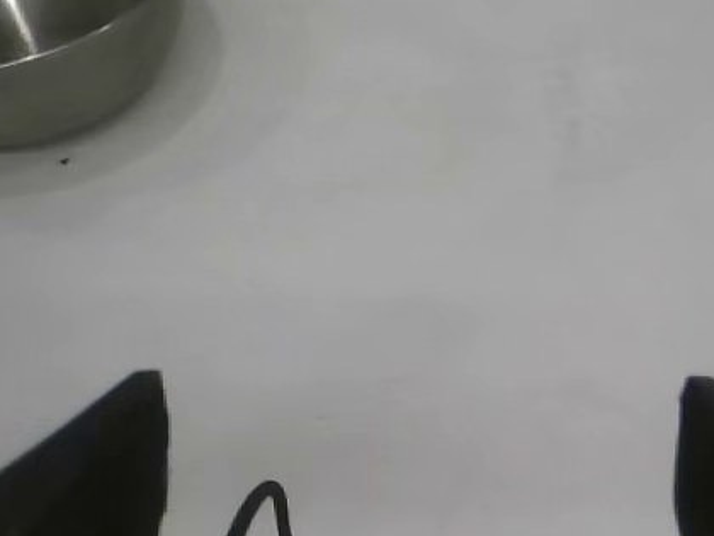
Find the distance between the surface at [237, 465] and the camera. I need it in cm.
36.1 cm

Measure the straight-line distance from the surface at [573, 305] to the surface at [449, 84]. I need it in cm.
16.4 cm

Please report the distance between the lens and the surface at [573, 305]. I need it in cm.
39.8 cm

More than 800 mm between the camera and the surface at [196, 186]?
no

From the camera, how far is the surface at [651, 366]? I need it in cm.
37.6 cm

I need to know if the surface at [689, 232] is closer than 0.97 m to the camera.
yes

